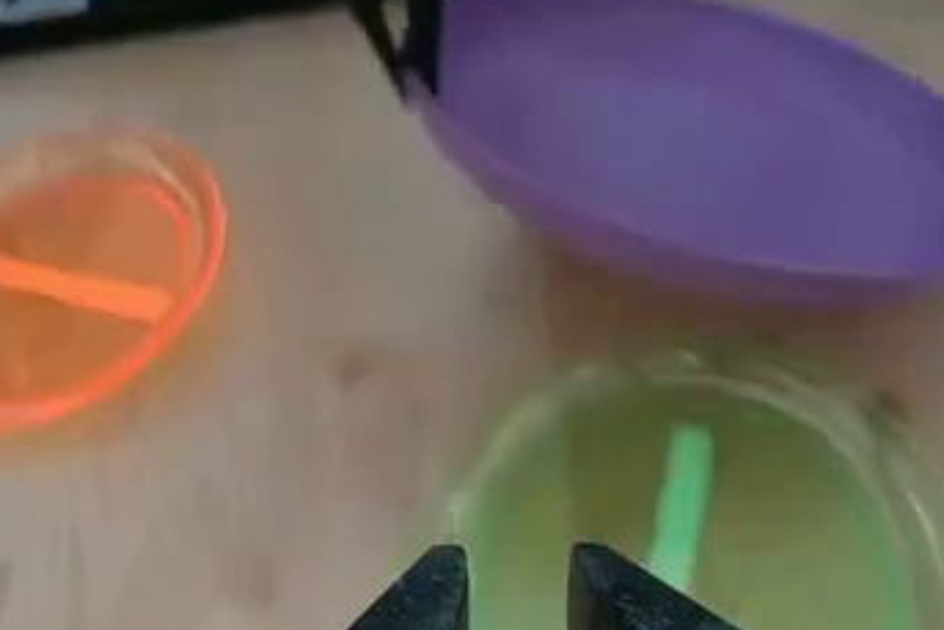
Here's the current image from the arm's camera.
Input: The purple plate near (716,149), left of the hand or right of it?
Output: right
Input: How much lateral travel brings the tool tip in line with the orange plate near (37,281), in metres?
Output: left by 0.177
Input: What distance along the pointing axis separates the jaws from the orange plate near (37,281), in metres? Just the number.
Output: 0.269
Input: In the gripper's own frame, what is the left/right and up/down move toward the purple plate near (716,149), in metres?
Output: right by 0.079 / up by 0.047
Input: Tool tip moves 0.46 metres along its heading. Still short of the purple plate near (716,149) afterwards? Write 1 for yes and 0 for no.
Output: 0
